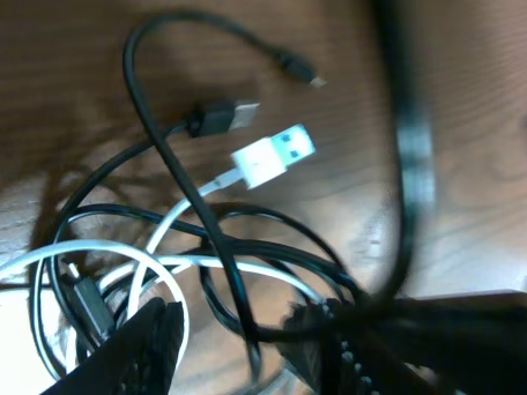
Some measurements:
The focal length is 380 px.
(1) the 3d offset from hand to the white USB plug seen at (x=264, y=158) in hand frame
Solution: 0.9 cm right, 0.6 cm up, 9.5 cm forward
